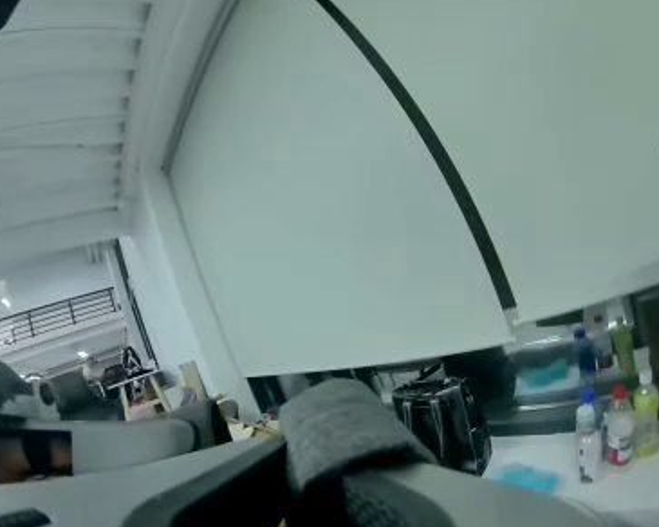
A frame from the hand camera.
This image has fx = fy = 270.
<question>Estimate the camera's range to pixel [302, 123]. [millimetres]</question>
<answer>~954 mm</answer>
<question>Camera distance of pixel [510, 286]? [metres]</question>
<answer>~0.616 m</answer>
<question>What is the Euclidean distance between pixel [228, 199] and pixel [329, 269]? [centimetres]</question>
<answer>~75.9 cm</answer>
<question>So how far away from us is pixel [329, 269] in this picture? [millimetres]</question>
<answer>~1004 mm</answer>
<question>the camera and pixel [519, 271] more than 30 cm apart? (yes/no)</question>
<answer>Yes</answer>
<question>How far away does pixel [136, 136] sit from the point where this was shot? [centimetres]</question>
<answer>~168.1 cm</answer>
